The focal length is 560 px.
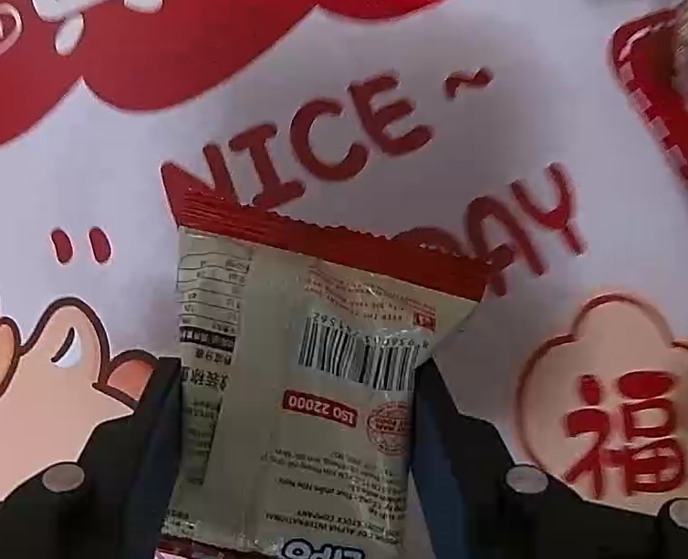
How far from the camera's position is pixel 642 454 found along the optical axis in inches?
6.48

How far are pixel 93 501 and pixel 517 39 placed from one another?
20.8 cm

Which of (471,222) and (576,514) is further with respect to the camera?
(471,222)

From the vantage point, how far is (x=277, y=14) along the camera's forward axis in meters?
0.20

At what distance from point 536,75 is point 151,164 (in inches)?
5.78

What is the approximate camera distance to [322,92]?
0.630 ft

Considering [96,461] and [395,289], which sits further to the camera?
[395,289]

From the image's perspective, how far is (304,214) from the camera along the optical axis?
0.18 m

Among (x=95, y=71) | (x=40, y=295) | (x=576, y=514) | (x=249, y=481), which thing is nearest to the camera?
(x=576, y=514)

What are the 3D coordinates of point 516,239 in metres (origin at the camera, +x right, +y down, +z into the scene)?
(0.057, -0.013, 0.181)

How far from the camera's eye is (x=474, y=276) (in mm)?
115

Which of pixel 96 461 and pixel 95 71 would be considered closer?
pixel 96 461

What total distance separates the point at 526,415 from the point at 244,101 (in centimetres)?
14.3

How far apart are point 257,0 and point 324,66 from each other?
4.3 cm

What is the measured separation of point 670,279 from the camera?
178 millimetres

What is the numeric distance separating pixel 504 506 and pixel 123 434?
6.0 cm

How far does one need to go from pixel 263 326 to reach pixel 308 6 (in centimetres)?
14.7

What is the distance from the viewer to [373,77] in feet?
0.64

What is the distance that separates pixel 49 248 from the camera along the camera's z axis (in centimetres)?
17.8

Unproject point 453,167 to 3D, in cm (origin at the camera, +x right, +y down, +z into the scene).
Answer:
(3.8, -3.8, 18.6)

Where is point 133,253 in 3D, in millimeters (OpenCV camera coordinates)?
(-70, -8, 178)

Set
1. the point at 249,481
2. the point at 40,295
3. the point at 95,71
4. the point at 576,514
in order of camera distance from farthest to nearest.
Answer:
1. the point at 95,71
2. the point at 40,295
3. the point at 249,481
4. the point at 576,514

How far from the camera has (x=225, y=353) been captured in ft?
0.36
